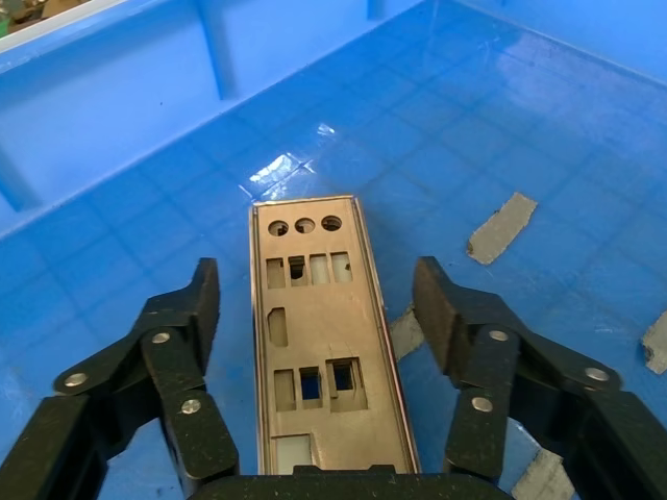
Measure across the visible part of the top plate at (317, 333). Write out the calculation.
Actual size ≈ 4.9 cm
Opposite edges: (254, 339), (387, 333)
Size in pixels = √((387 - 254)² + (339 - 333)²) = 133 px
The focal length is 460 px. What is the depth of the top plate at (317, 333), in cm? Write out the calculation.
Depth = focal length · actual size / size in pixels = 460 · 4.9 / 133 = 16.9 cm
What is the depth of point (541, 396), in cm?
10.4
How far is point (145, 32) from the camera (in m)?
0.214
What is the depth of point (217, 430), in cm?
8.4
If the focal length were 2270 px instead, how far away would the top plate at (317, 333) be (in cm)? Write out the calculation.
Depth = focal length · actual size / size in pixels = 2270 · 4.9 / 133 = 83.6 cm
